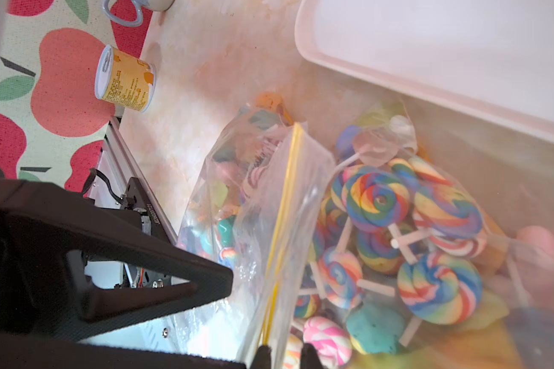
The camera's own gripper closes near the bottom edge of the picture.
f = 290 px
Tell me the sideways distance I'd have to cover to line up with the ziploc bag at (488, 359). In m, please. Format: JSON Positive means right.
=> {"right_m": 0.073}
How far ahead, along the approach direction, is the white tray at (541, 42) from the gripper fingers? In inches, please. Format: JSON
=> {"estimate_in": 3.2}
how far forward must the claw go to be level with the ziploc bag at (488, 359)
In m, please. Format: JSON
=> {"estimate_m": 0.006}
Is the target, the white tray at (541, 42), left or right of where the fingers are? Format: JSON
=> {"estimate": "right"}
